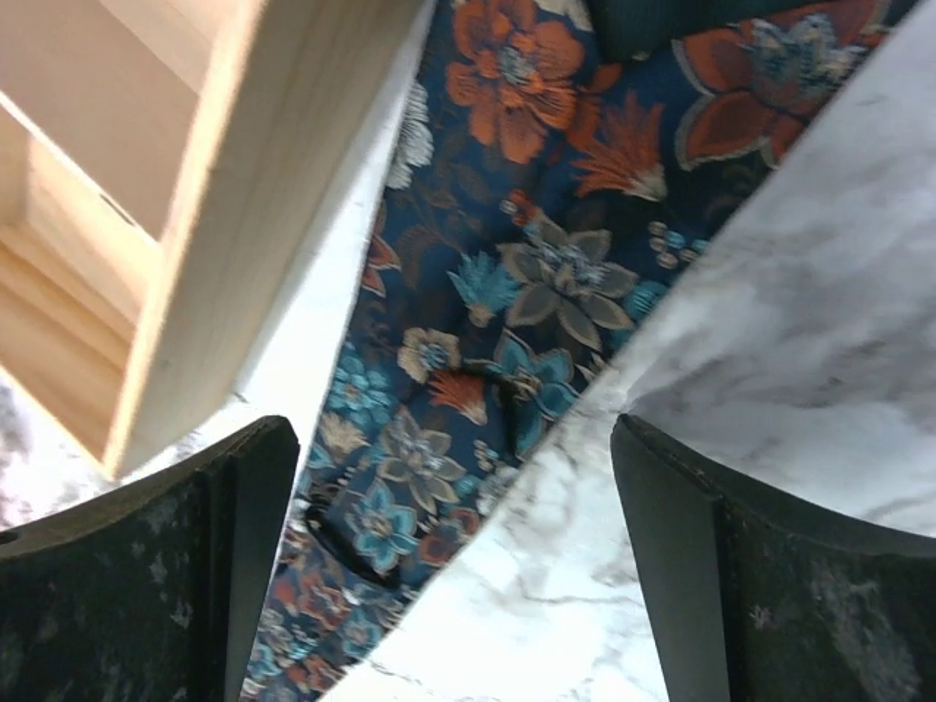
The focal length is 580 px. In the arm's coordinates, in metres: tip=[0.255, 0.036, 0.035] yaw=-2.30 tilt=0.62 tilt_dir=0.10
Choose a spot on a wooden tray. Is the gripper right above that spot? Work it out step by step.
Wooden tray: pixel (177, 132)
Where the gripper would land: (468, 411)
Offset right in the image ≈ -0.075 m
Offset up in the image ≈ 0.071 m
Image right, in the arm's axes = (cos(yaw), sin(yaw)) = (cos(-2.30), sin(-2.30)) = (-0.666, -0.746)
Image up, in the arm's axes = (-sin(yaw), cos(yaw)) = (0.746, -0.666)
Move = offset right × image right + offset up × image up = -0.075 × (-0.666, -0.746) + 0.071 × (0.746, -0.666) = (0.103, 0.009) m
Target = tip + move = (0.255, 0.036) + (0.103, 0.009) = (0.358, 0.045) m
Distance to move = √(0.103² + 0.009²) = 0.103 m
Lined up (within 0.02 m)? 0.103 ≥ 0.02, so no
